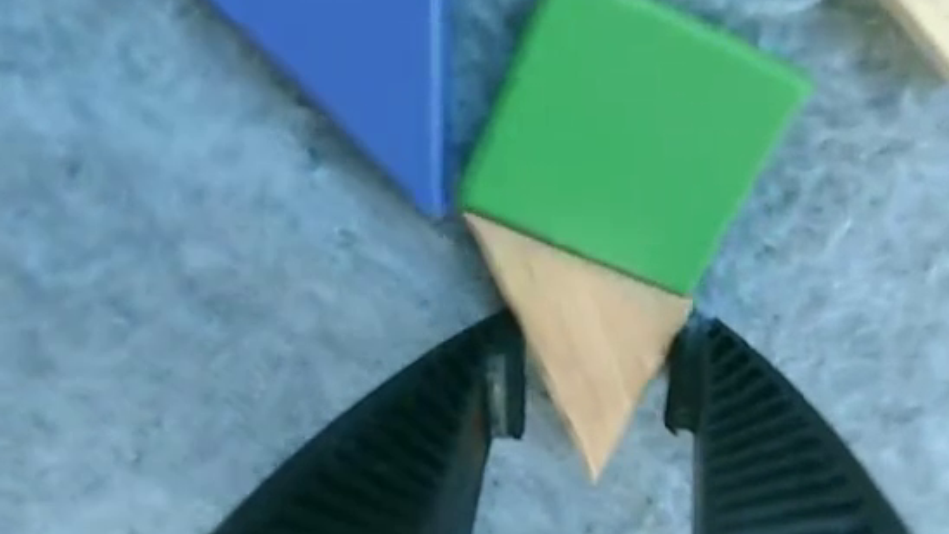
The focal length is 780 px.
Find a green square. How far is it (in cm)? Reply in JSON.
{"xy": [636, 123], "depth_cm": 9.8}
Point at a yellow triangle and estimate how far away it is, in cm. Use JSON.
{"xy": [598, 326], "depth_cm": 10.9}
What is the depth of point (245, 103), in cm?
10.8
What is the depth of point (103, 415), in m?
0.13
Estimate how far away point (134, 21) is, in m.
0.10
